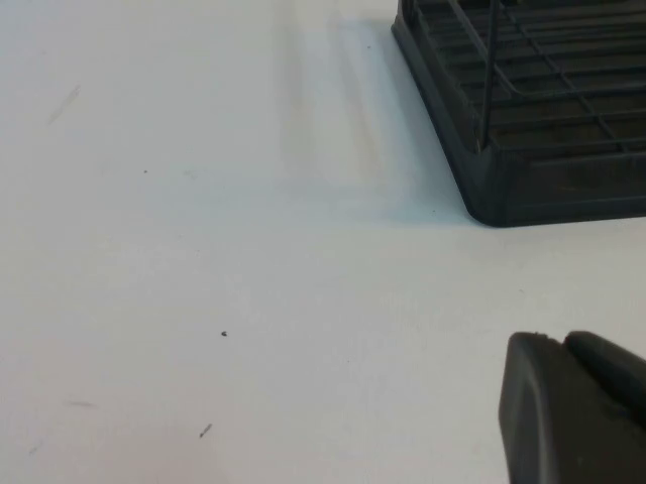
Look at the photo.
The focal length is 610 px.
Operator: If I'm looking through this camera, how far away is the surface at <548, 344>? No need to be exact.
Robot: 4 inches or so.
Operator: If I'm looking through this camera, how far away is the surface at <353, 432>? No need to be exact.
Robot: 10 inches or so.
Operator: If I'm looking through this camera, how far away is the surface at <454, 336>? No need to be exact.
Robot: 11 inches or so.
